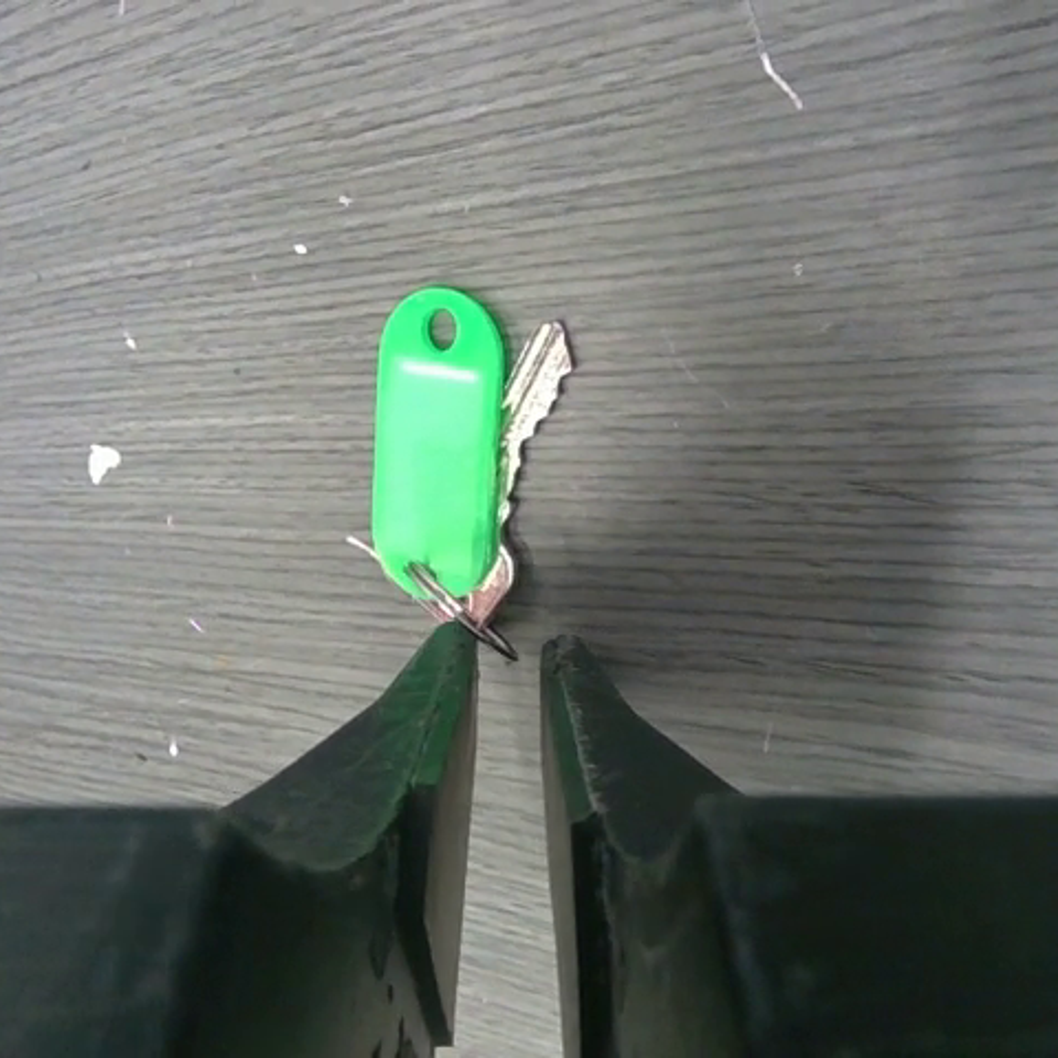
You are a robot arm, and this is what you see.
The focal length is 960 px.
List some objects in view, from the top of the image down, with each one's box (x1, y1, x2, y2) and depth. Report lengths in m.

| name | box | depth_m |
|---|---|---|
| green key tag | [370, 287, 505, 600] | 0.140 |
| silver metal key | [348, 322, 573, 648] | 0.138 |

